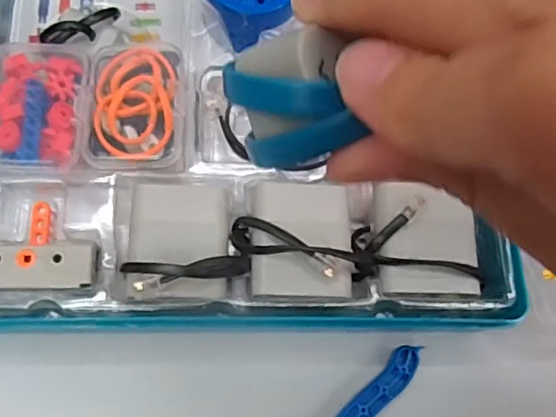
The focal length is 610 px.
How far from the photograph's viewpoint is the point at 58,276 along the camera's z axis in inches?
9.91

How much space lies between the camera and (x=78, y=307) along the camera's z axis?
25.2cm

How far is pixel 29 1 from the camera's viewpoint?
32.5 cm

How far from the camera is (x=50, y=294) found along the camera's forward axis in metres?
0.25

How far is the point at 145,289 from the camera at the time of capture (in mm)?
250

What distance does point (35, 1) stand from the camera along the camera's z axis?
1.073 feet

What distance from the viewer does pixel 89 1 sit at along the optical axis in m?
0.33
